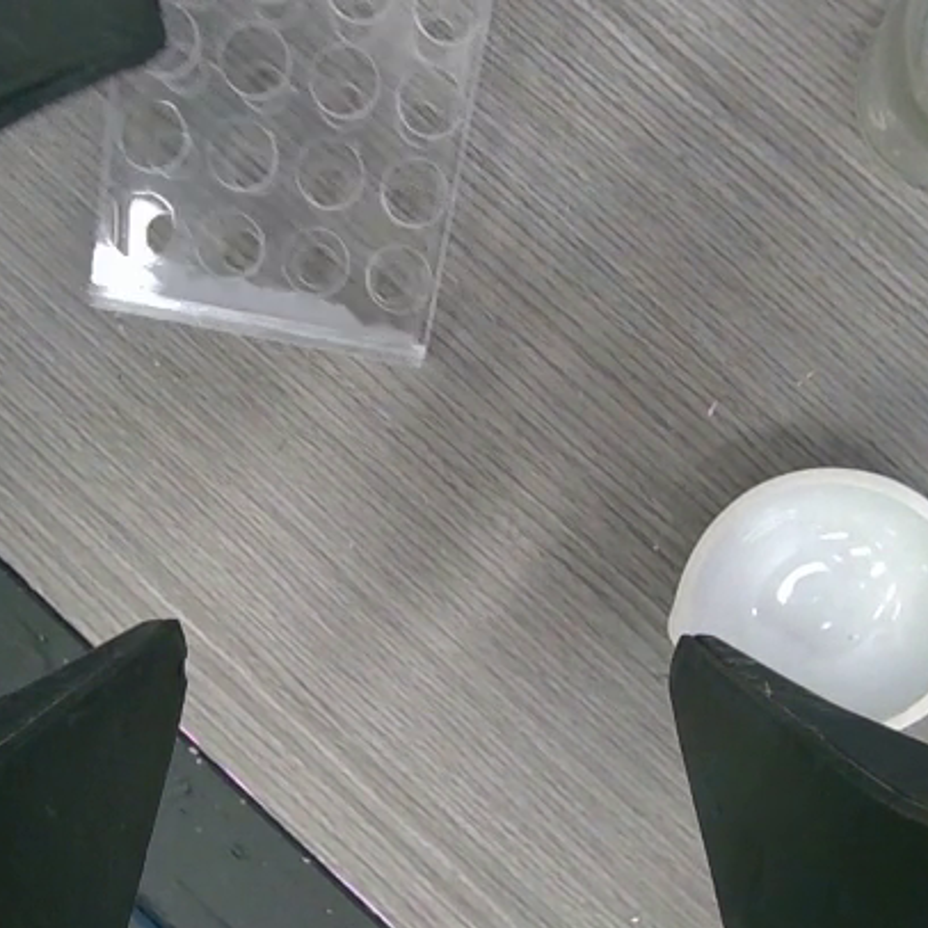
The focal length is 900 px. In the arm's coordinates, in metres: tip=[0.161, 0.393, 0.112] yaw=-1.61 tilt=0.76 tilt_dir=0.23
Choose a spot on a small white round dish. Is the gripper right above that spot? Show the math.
Small white round dish: pixel (830, 572)
Going straight down, the gripper lands at: (516, 565)
Offset right in the picture ≈ 0.077 m
Offset up in the picture ≈ 0.005 m
Picture right, in the arm's axes = (cos(yaw), sin(yaw)) = (cos(-1.61), sin(-1.61)) = (-0.039, -0.999)
Picture up, in the arm's axes = (-sin(yaw), cos(yaw)) = (0.999, -0.039)
Move = offset right · picture right + offset up · picture up = 0.077 · (-0.039, -0.999) + 0.005 · (0.999, -0.039) = (0.002, -0.077) m
New position = tip + move = (0.161, 0.393) + (0.002, -0.077) = (0.163, 0.316) m
Distance to move = √(0.002² + (-0.077)²) = 0.077 m
Lined up (within 0.02 m)? 0.077 ≥ 0.02, so no
